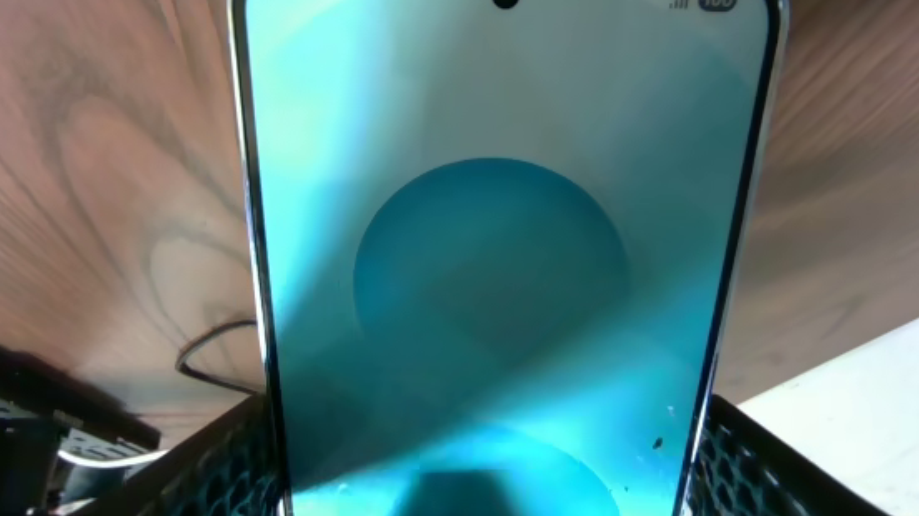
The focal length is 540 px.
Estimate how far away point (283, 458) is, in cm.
8.5
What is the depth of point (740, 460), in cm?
7.8
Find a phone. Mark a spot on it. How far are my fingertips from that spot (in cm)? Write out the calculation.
Where the fingertips would meet: pixel (472, 428), depth ~ 9.5 cm
Phone: pixel (503, 97), depth ~ 7.1 cm
Ahead = object depth - fingertip depth = 7.1 - 9.5 = -2.4 cm
Right of the fingertips ~ 0.4 cm
Down from the fingertips ~ -5.2 cm
Total distance = sqrt(ahead**2 + right**2 + down**2) = sqrt((-2.4)**2 + 0.4**2 + (-5.2)**2) = 5.7 cm
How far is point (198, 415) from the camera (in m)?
0.557
